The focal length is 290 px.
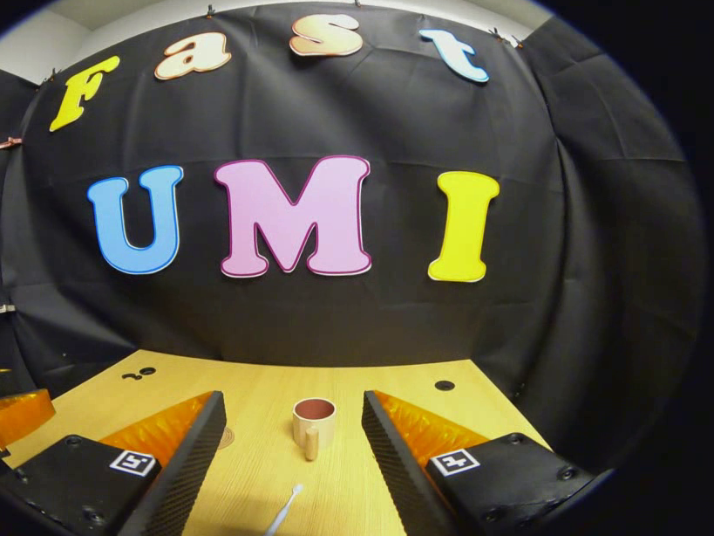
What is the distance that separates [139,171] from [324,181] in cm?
45.6

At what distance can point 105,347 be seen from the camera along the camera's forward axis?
61.7 centimetres

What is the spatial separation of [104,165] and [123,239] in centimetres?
24.7

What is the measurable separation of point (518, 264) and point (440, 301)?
0.261 metres

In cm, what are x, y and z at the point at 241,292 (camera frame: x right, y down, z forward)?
(-27.5, 6.6, 62.7)

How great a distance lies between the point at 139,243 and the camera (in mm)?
539

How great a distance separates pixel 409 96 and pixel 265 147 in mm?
386

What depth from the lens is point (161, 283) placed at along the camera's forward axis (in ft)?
1.934

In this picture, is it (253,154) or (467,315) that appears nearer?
(253,154)

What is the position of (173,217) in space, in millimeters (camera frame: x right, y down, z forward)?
(-417, -137, 537)

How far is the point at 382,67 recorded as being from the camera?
54.0 cm

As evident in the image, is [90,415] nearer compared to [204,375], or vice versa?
[90,415]

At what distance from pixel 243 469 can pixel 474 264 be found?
2.327 ft

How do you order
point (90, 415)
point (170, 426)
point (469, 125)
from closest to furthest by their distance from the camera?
point (170, 426) < point (90, 415) < point (469, 125)

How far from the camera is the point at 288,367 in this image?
2.388ft

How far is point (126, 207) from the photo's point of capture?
0.503 m

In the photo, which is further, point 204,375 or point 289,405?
point 204,375

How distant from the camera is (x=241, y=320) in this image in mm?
663

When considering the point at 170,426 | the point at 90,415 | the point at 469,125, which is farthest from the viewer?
the point at 469,125

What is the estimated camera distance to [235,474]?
0.316 meters

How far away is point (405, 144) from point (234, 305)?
0.606 m

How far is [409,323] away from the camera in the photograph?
0.706 m

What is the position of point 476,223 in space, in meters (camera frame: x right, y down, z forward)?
(0.303, -0.124, 0.649)
